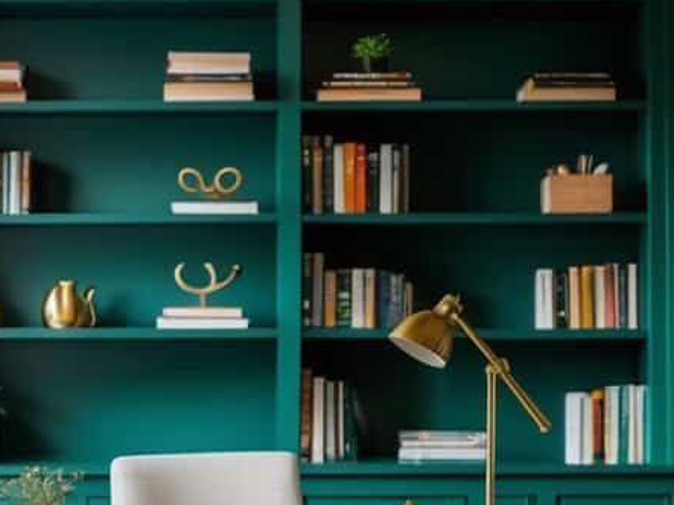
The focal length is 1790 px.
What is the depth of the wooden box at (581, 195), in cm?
544.9
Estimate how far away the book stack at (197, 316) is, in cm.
546.9
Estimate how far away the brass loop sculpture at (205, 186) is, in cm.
570.3
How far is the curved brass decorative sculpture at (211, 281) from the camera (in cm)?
563.3
